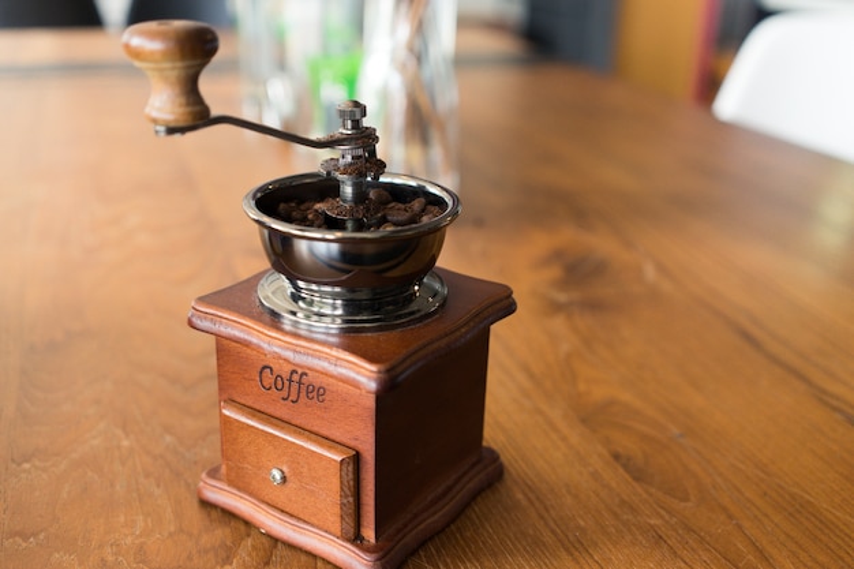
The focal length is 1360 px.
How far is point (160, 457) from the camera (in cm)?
68.8
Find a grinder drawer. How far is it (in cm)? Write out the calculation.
Pixel: (291, 468)
Endpoints: (221, 419), (356, 513)
Size in the image = √((356 - 221)² + (513 - 419)²) = 165 px
Physical size ≈ 7.5 cm
Distance = focal length × physical size / size in the image = 1360 × 7.5 / 165 = 61.8 cm
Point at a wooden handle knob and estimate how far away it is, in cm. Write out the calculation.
Pixel: (172, 67)
Endpoints: (164, 21), (182, 126)
Size in the image = √((182 - 164)² + (126 - 21)²) = 107 px
Physical size ≈ 4.4 cm
Distance = focal length × physical size / size in the image = 1360 × 4.4 / 107 = 55.9 cm
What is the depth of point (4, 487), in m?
0.656
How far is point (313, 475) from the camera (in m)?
0.611
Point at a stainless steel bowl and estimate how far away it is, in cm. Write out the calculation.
Pixel: (349, 258)
Endpoints: (265, 250), (434, 264)
Size in the image = √((434 - 265)² + (264 - 250)²) = 170 px
Physical size ≈ 7.5 cm
Distance = focal length × physical size / size in the image = 1360 × 7.5 / 170 = 60.0 cm
